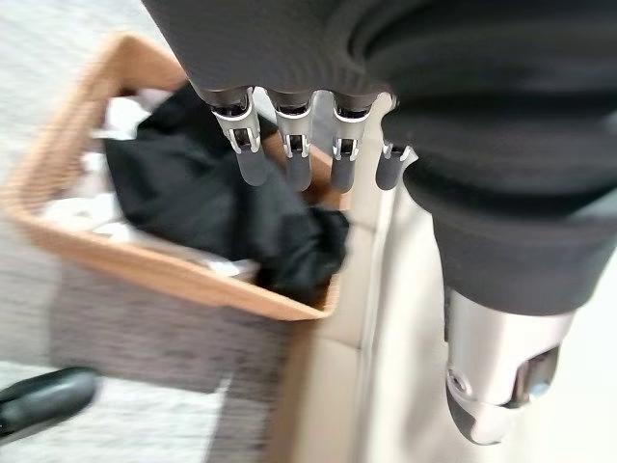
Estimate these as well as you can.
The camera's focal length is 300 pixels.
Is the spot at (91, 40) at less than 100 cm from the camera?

Yes

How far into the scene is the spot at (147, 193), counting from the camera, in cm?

33.8 cm

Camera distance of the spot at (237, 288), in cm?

37.5 cm

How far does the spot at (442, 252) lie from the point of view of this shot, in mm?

68 mm

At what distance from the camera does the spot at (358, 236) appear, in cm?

51.5 cm

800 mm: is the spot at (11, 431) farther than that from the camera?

No

